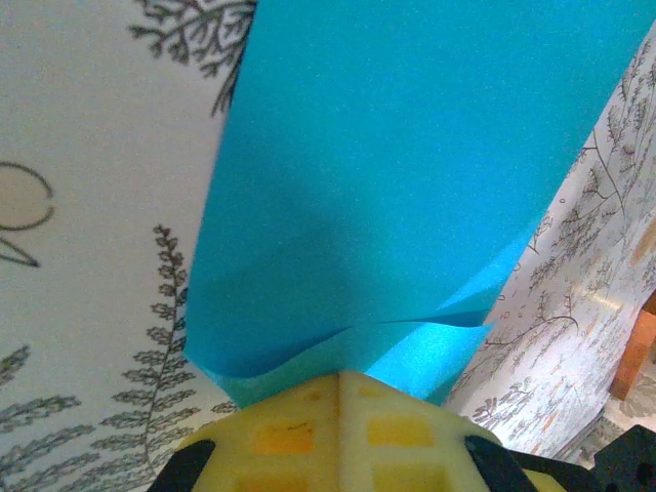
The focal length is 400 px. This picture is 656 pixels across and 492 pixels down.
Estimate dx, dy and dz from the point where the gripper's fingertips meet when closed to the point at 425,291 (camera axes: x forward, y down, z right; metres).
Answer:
(0.007, -0.023, 0.022)

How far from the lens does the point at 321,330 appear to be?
82 mm

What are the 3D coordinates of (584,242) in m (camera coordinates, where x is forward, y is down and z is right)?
(0.171, -0.002, 0.109)

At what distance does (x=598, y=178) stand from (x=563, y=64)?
7.1cm

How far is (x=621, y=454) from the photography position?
13.4 cm

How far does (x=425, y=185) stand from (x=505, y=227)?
0.04m

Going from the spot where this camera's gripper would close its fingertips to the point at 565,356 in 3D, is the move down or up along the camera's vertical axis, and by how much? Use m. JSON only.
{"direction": "down", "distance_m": 0.034}

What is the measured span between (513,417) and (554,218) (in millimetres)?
147

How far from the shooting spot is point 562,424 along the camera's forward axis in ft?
1.24

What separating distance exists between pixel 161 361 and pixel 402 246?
52 millimetres

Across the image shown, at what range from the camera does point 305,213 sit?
0.217ft

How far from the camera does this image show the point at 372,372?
0.10m

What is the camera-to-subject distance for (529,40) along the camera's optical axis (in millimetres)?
83

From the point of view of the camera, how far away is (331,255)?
2.93 inches

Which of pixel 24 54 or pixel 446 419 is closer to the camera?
pixel 24 54

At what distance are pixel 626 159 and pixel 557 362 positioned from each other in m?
0.13

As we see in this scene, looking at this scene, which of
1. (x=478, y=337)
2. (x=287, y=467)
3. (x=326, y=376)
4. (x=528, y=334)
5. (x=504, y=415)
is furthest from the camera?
(x=504, y=415)

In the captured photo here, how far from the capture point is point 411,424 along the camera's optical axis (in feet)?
0.23

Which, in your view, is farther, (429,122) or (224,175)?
(429,122)

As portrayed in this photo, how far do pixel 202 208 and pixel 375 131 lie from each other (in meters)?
0.03

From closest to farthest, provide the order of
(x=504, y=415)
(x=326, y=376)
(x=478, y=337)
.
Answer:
(x=326, y=376) < (x=478, y=337) < (x=504, y=415)

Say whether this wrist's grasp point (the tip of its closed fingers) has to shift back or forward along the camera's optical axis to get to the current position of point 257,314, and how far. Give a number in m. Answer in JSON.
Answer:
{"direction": "back", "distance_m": 0.025}

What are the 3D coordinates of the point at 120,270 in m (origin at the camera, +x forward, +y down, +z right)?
(0.051, 0.003, -0.027)

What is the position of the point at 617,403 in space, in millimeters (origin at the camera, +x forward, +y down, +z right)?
(597, 237, 432)

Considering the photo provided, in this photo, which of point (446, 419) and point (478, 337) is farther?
point (478, 337)

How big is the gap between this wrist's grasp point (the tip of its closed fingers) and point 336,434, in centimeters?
3.0

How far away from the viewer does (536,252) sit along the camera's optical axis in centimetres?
14.0
